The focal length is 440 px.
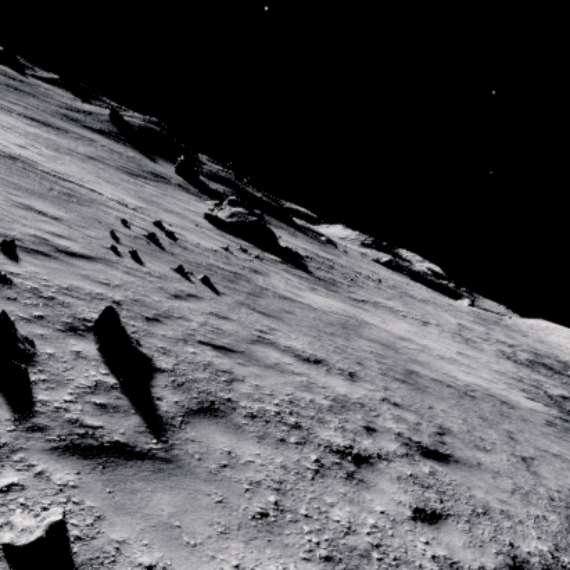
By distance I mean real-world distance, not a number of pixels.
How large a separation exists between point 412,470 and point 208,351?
12.0 feet

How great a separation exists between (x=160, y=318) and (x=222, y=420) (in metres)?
3.12

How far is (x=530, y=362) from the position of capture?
34.1 m

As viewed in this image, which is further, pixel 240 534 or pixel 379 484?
pixel 379 484

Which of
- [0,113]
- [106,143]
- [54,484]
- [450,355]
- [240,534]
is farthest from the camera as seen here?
[106,143]

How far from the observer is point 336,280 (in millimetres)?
31940

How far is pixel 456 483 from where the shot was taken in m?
6.81

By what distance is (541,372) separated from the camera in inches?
1210

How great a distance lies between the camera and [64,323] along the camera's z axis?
5.84 m

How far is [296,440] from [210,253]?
13153mm

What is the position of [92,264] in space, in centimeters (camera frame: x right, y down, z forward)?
(-404, -42, 908)

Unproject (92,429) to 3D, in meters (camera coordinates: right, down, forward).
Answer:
(-1.83, 1.37, 3.98)

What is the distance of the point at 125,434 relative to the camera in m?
4.14

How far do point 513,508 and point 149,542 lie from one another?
6172mm

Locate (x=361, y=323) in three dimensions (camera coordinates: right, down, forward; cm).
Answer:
(299, 161, 1794)

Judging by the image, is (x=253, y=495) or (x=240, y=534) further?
(x=253, y=495)

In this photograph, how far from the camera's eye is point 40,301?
6166mm

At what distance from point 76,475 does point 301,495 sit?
7.59 ft

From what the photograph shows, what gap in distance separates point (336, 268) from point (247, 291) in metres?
27.7

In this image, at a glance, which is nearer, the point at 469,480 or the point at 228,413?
the point at 228,413

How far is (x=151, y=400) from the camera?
4989mm

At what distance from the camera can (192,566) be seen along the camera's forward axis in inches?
119

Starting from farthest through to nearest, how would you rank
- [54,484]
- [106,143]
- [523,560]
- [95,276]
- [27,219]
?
[106,143] → [27,219] → [95,276] → [523,560] → [54,484]
